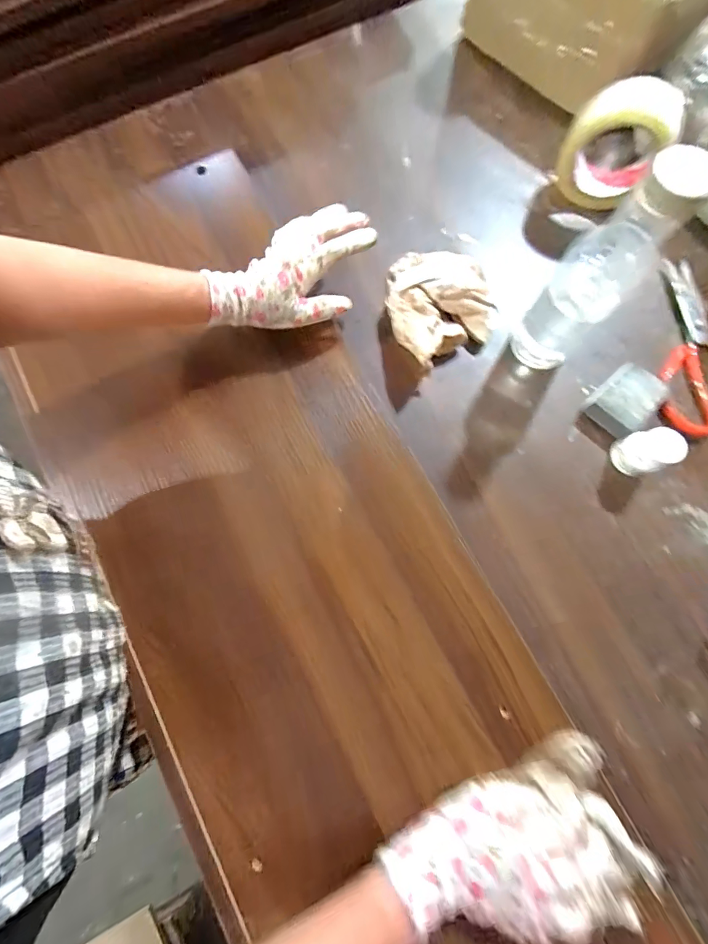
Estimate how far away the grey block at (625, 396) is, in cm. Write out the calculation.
Endpoints: (651, 373), (602, 429)
True span ≈ 8.0 cm
Apparent span = √((651 − 602)² + (429 − 373)²) = 74 px
Focal length ≈ 380 px
Depth = focal length × true span / apparent span = 380 × 8.0 / 74 = 41.1 cm
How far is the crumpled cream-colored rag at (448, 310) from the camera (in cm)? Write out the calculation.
Endpoints: (430, 252), (430, 368)
True span ≈ 12.9 cm
Apparent span = 368 − 252 = 116 px
Depth = focal length × true span / apparent span = 380 × 12.9 / 116 = 42.3 cm
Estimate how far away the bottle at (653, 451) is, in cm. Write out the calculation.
Endpoints: (610, 461), (687, 442)
True span ≈ 8.0 cm
Apparent span = √((687 − 610)² + (461 − 442)²) = 79 px
Depth = focal length × true span / apparent span = 380 × 8.0 / 79 = 38.5 cm
